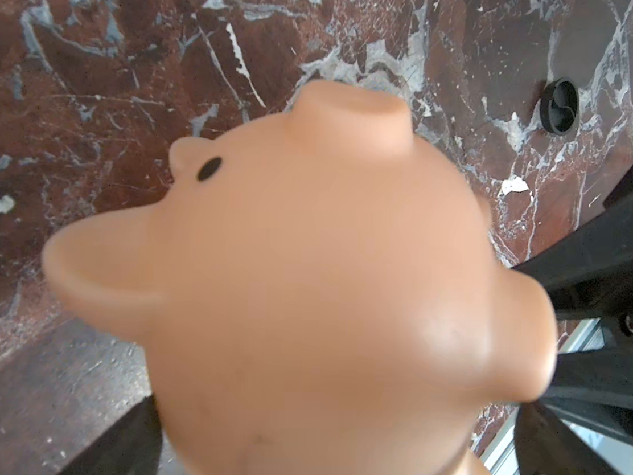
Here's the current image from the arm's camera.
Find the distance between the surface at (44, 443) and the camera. approx. 148mm
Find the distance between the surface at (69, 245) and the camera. approx. 94mm
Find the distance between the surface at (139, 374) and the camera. approx. 158mm
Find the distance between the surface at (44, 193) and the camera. approx. 131mm
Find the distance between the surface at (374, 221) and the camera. approx. 77mm
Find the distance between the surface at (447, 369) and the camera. approx. 79mm
